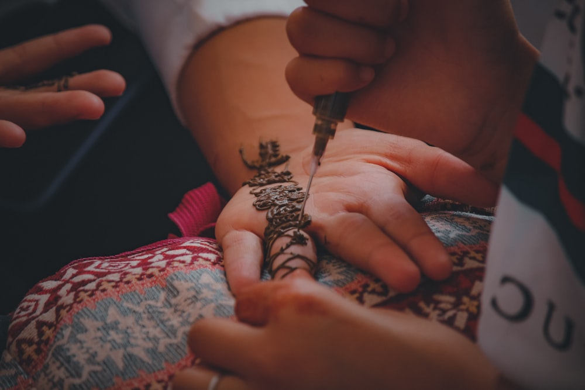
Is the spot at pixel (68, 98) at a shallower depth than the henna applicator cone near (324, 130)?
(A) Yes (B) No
(B) No
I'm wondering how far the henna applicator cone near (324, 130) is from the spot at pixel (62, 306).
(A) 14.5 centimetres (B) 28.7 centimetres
(A) 14.5 centimetres
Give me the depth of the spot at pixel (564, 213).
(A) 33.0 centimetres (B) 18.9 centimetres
(B) 18.9 centimetres
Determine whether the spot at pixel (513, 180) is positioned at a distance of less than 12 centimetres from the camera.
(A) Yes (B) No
(B) No
